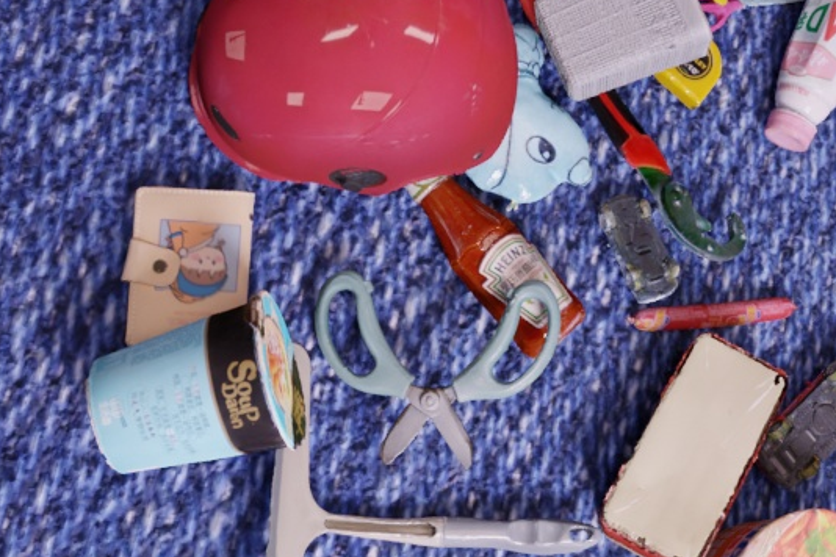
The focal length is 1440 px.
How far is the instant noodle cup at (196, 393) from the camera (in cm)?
95.7
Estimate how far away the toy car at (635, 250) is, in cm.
113.8
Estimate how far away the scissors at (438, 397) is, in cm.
103.2
